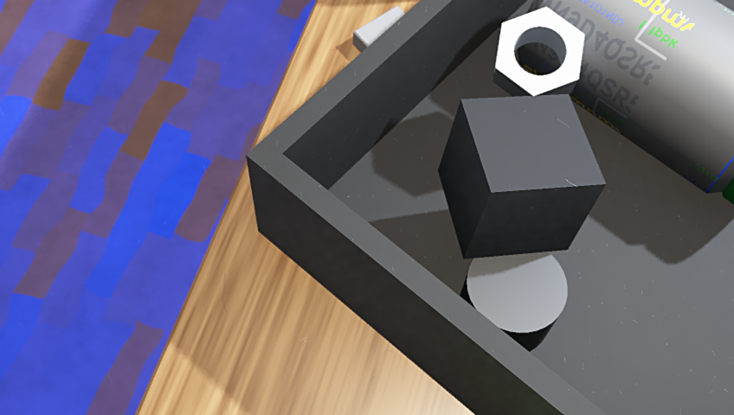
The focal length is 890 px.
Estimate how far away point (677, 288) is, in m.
0.44
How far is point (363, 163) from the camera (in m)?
0.47
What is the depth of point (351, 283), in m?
0.41
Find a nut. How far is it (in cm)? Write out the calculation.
Location: (547, 35)
Edges: (533, 95), (545, 7)
Apparent size = √((545 − 533)² + (95 − 7)²) = 89 px
True size ≈ 4.4 cm
Distance = focal length × true size ÷ apparent size = 890 × 4.4 ÷ 89 = 44.0 cm
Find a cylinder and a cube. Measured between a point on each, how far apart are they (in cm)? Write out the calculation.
Cylinder: pixel (518, 294), depth ≈ 40.0 cm
Cube: pixel (518, 175), depth ≈ 36.8 cm
Difference in the image plane ≈ 5.3 cm
Depth difference = 40.0 − 36.8 = 3.2 cm
Total distance = √(difference in the image plane² + depth difference²) = √(5.3² + 3.2²) = 6.2 cm
